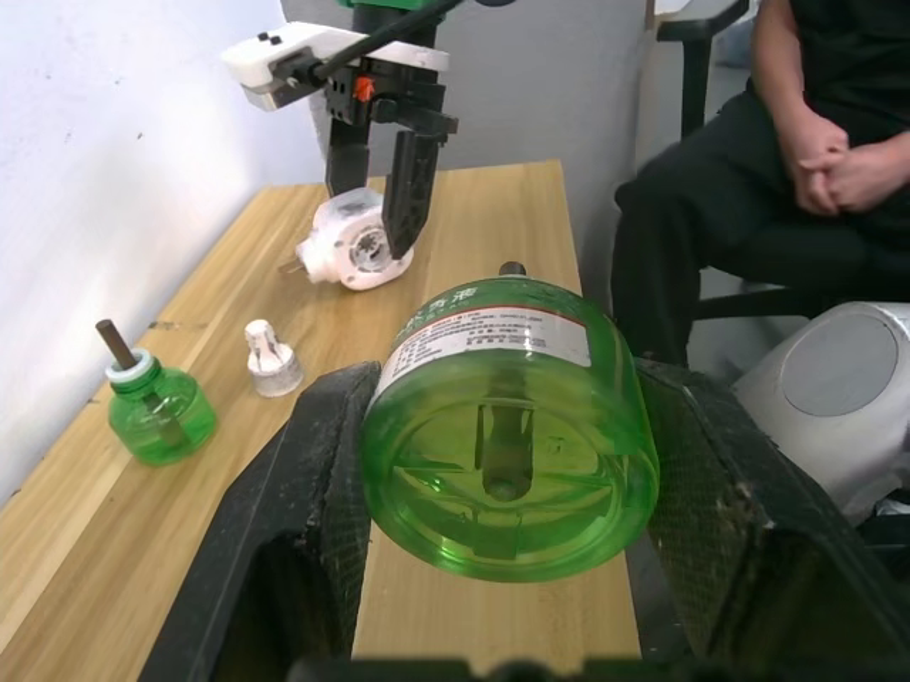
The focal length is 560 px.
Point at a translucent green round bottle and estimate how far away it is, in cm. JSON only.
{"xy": [509, 461], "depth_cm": 8.0}
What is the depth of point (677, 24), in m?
0.878
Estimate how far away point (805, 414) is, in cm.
27.8
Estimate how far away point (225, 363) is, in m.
0.345
